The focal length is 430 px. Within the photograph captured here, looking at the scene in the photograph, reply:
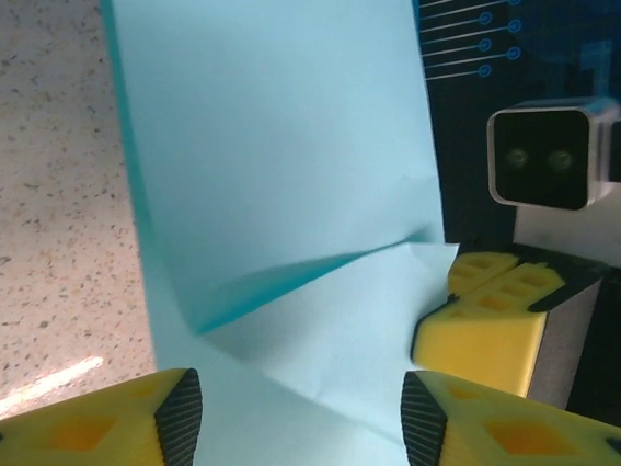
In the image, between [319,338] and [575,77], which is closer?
[319,338]

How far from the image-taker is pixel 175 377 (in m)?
0.08

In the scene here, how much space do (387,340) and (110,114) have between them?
189 mm

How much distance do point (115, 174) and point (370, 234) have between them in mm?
168

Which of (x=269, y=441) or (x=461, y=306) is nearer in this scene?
(x=269, y=441)

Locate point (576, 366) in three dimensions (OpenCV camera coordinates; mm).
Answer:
(95, 48, 155)

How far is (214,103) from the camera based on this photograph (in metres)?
0.09

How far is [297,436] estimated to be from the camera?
0.399ft

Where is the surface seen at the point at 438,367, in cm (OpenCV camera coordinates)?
(4.1, 4.3, 13.7)

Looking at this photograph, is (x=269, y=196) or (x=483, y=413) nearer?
(x=483, y=413)

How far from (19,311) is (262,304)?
15.0cm

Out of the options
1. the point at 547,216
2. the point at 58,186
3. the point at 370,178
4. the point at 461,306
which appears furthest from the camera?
the point at 58,186

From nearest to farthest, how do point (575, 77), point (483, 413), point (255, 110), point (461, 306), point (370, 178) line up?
point (483, 413)
point (255, 110)
point (370, 178)
point (461, 306)
point (575, 77)

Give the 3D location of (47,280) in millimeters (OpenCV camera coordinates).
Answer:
(-128, 23, 201)

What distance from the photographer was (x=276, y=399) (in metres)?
0.12

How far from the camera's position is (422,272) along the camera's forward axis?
0.439 ft

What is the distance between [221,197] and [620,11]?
2.193 ft

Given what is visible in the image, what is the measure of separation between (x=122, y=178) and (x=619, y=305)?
0.24m

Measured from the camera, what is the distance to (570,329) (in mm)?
145

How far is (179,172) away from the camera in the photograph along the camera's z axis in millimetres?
92

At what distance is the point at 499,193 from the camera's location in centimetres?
19.4

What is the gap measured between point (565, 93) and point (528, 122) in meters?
0.51

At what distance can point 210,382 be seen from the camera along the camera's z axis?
10.3 centimetres
